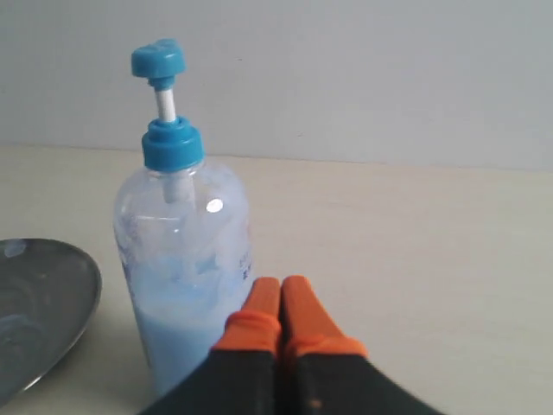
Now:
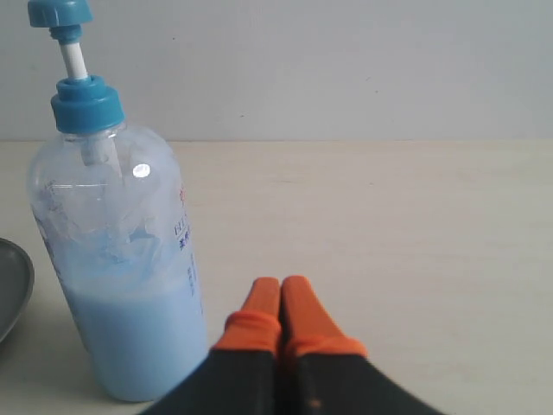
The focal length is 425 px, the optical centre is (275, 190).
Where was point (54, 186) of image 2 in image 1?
[138, 217]
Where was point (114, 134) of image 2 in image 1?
[194, 172]
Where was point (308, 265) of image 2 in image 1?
[361, 299]
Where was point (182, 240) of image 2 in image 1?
[246, 272]
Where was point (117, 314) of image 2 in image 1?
[182, 338]
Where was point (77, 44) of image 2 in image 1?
[169, 90]
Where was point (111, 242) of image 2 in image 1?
[184, 272]
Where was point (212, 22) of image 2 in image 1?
[278, 50]
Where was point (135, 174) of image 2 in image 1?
[208, 208]
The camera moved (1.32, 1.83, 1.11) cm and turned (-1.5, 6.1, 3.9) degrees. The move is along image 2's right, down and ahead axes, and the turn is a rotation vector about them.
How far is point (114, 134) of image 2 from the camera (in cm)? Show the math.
Match in image 1: (194, 172)
Lens distortion: small
Without the rotation = (194, 172) rotated by (1.5, -6.1, -3.9) degrees = (144, 167)
Parallax in y = 167 − 134 = 33 px
Pixels from centre = 167 − 190 = -23 px
Depth = (focal length × move down − pixels from centre × move ahead) ÷ parallax = (425 × 1.83 − (-23) × 1.11) ÷ 33 = (777.75 − (-25.53)) ÷ 33 = 803.28 ÷ 33 = 24.3 cm
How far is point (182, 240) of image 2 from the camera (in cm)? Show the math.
Match in image 1: (246, 272)
Lens distortion: small
Without the rotation = (246, 272) rotated by (1.5, -6.1, -3.9) degrees = (206, 265)
Parallax in y = 265 − 240 = 25 px
Pixels from centre = 265 − 190 = 75 px
Depth = (focal length × move down − pixels from centre × move ahead) ÷ parallax = (425 × 1.83 − 75 × 1.11) ÷ 25 = (777.75 − 83.25) ÷ 25 = 694.5 ÷ 25 = 27.8 cm
